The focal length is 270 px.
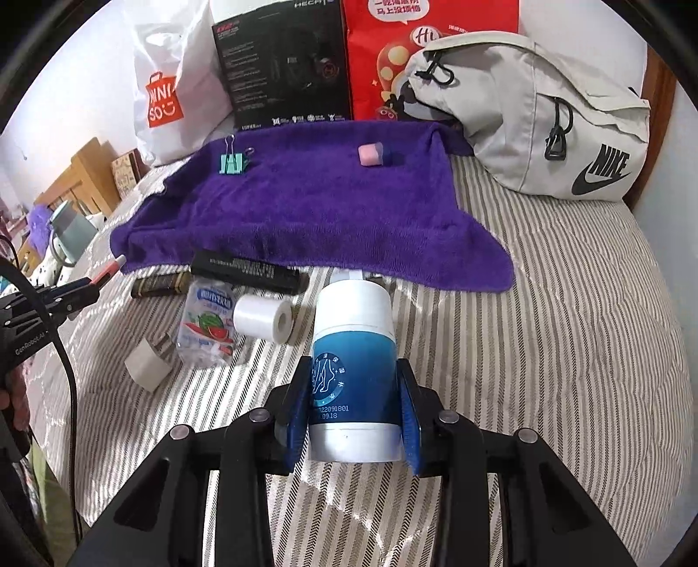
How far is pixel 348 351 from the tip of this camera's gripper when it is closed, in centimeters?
3.6

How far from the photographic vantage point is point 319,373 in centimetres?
9.8

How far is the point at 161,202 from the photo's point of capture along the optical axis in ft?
0.81

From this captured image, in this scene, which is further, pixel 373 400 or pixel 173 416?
pixel 173 416

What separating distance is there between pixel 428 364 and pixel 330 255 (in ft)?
0.33

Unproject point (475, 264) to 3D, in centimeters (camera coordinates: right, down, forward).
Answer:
(8.4, -2.2, 17.2)

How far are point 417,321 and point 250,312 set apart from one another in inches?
4.22

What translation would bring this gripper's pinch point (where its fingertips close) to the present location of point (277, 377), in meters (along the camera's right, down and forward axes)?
(-0.050, 0.015, 0.030)

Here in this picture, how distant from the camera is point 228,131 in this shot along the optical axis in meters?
0.38

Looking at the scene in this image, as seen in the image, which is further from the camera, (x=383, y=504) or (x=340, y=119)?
(x=340, y=119)

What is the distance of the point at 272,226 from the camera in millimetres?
182

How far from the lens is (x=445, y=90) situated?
0.21 metres

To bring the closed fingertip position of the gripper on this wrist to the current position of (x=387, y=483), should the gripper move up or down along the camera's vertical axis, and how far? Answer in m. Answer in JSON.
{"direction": "down", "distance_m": 0.065}

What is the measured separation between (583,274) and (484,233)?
12.3 centimetres

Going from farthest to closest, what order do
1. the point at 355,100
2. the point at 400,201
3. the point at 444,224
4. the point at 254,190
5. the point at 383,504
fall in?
the point at 355,100 > the point at 254,190 > the point at 400,201 > the point at 444,224 > the point at 383,504

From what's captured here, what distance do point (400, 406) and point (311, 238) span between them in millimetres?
128

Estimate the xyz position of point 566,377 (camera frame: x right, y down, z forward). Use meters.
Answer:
(0.147, 0.057, 0.136)

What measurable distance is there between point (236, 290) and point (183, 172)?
233 millimetres

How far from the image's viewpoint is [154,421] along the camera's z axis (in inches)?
5.56

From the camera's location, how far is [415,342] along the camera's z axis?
0.543 ft

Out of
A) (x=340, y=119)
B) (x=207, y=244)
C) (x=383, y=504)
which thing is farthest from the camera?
(x=340, y=119)

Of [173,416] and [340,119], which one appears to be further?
[340,119]

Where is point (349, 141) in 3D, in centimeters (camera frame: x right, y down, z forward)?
(-0.7, -19.3, 29.5)

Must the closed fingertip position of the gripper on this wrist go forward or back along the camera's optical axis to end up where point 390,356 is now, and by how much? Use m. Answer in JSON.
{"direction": "back", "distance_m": 0.026}

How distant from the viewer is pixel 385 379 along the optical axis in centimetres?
9.6

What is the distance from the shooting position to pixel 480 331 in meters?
0.17

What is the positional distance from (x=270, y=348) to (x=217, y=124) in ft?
1.42
